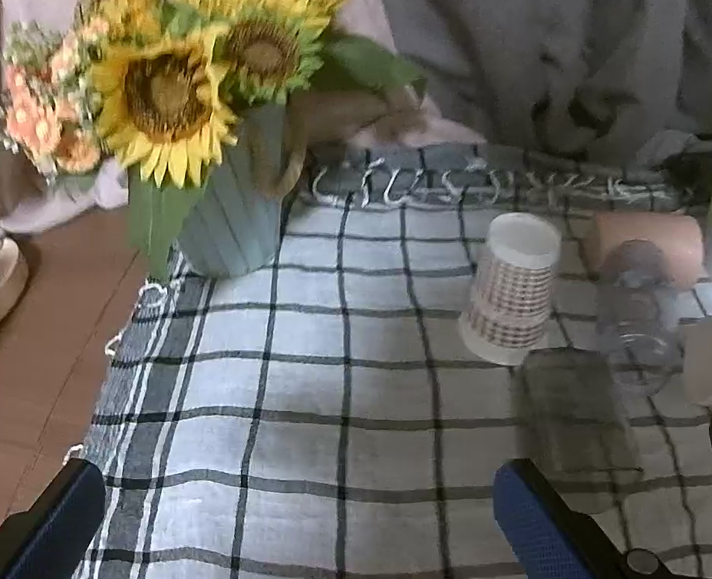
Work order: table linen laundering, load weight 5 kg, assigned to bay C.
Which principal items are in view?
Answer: Sunflowers in a vase, several cups, a checked cloth
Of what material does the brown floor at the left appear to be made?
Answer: Wood or a wood-like material
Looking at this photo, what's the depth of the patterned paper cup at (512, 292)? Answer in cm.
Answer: 31.1
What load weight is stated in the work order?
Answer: 5 kg
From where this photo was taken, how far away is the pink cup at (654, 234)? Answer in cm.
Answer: 35.8
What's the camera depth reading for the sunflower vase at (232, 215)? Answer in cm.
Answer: 38.0
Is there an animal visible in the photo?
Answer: No, there is no animal visible in the photo.
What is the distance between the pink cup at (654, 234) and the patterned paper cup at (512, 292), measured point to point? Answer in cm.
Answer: 17.7
